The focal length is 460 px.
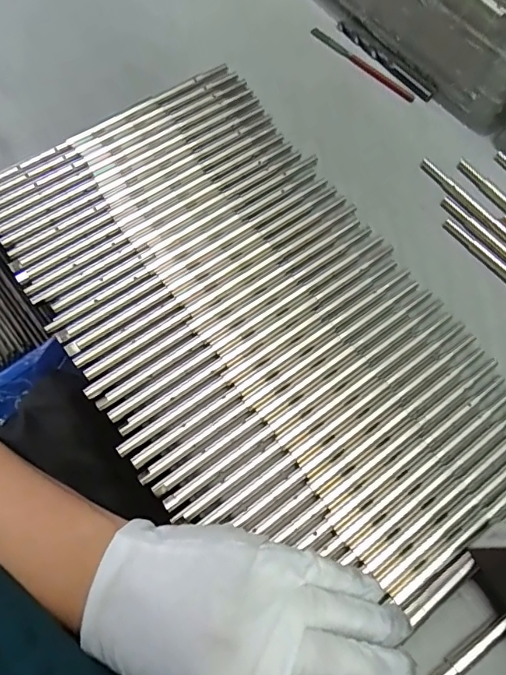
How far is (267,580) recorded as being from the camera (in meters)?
0.204

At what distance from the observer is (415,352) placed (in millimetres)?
293

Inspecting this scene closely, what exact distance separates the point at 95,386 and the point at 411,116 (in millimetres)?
316

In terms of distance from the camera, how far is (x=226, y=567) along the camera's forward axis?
0.206 metres

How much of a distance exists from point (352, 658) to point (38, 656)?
13.3 cm

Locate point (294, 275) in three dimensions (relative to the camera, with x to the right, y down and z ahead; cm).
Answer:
(2.7, -4.1, 30.6)

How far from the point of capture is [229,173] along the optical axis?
0.331 metres

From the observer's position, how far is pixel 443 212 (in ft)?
1.092

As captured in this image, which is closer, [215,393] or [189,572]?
[189,572]

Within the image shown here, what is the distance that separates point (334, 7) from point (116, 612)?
0.468 m

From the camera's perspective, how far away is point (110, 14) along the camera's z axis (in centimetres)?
38.3

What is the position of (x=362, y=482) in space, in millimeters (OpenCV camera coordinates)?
(63, 83, 262)

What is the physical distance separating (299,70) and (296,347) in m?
0.247

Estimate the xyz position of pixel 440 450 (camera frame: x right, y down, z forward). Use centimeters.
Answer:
(11.0, 6.6, 27.1)

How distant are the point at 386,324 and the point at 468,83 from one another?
0.200m

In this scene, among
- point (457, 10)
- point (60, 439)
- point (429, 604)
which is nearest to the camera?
point (429, 604)

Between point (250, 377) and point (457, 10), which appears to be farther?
point (457, 10)

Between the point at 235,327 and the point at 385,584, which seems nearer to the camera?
the point at 385,584

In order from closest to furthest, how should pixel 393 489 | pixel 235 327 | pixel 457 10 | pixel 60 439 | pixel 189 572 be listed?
pixel 189 572 → pixel 393 489 → pixel 235 327 → pixel 457 10 → pixel 60 439

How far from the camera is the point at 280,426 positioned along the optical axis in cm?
27.1

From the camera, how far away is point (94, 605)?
20.5 cm

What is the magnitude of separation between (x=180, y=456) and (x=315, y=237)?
0.170m

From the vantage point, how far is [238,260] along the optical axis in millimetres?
306
